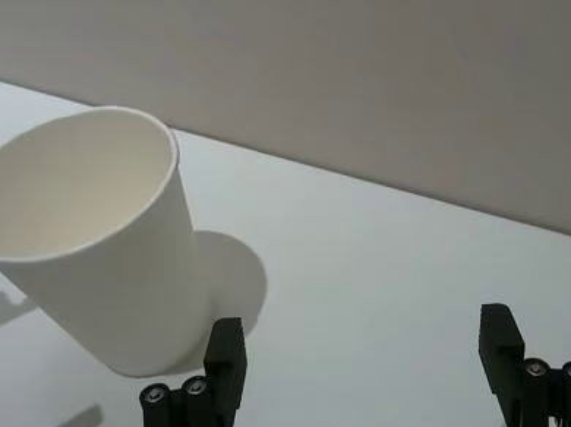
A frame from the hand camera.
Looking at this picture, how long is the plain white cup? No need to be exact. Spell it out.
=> Twelve centimetres.
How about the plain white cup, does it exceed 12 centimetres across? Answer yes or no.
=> No.
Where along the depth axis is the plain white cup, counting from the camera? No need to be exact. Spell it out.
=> Twenty-eight centimetres.
